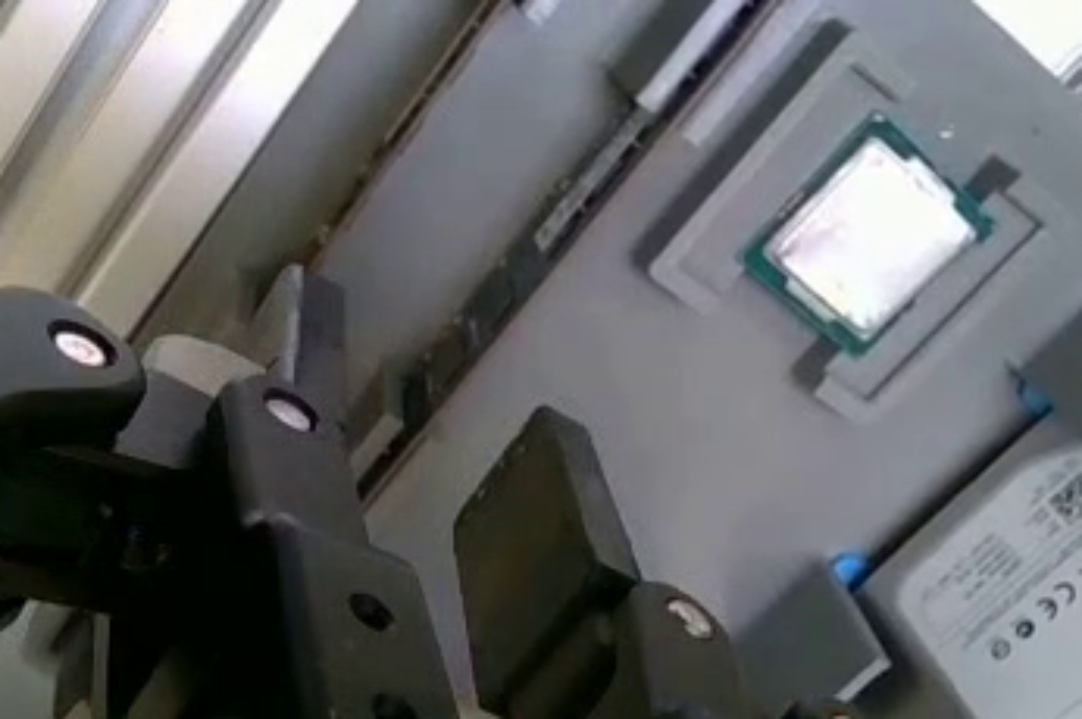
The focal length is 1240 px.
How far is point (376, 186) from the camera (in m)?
0.23
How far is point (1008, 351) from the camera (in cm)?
26.6
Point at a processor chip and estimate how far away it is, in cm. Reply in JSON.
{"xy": [883, 223], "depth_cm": 23.9}
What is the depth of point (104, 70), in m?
0.24
